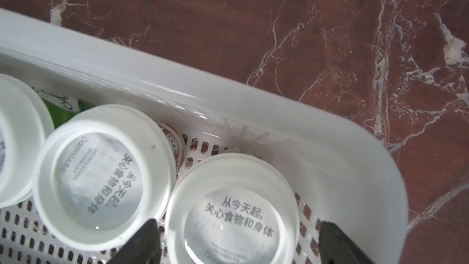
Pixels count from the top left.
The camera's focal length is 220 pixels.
Fingertips: closer than 40 cm to the pale perforated plastic basket at column 5, row 262?
Options: Yes | No

Yes

